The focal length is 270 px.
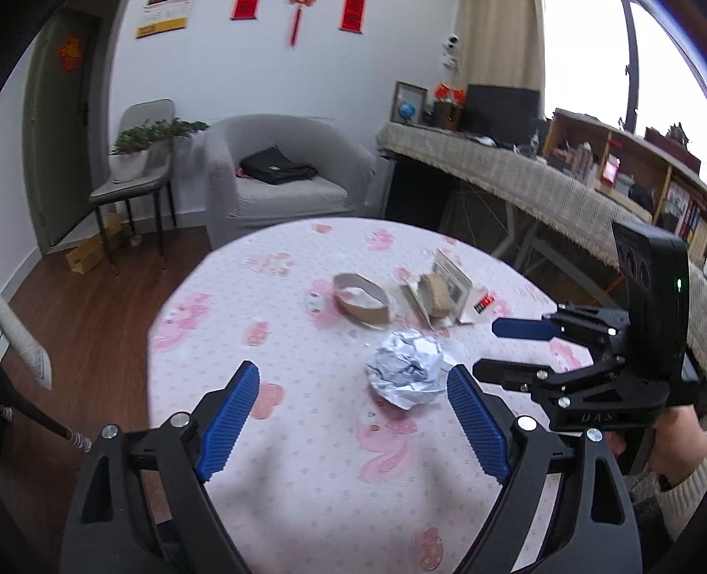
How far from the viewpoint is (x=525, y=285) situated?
14.12 inches

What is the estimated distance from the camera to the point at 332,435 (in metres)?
0.155

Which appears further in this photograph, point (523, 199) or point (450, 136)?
point (450, 136)

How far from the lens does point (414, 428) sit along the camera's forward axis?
0.545ft

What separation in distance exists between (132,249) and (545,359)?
176.9 centimetres

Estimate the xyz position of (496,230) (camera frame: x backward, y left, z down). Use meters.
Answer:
(-1.348, -0.814, -0.347)

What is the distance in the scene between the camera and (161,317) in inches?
8.13

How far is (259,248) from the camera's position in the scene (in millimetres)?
324

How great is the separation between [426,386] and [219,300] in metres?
0.196

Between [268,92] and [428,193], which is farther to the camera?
[428,193]

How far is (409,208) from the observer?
1612 mm

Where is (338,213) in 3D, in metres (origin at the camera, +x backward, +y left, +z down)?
(-1.130, 0.054, -0.338)

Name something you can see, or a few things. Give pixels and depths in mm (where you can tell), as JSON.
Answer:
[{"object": "crumpled white paper ball", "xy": [407, 369], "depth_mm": 169}, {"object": "brown cardboard ring", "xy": [363, 300]}, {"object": "grey armchair", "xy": [291, 198], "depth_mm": 994}, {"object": "white carton", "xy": [464, 287], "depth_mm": 242}, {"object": "round table", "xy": [287, 442], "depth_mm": 146}, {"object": "potted plant", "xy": [137, 150], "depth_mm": 799}]

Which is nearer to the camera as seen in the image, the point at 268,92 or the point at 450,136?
the point at 450,136

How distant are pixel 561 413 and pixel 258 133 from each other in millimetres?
1552

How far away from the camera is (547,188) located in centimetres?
67.3

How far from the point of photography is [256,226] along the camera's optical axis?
98.7 cm

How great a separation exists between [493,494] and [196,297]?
300 mm
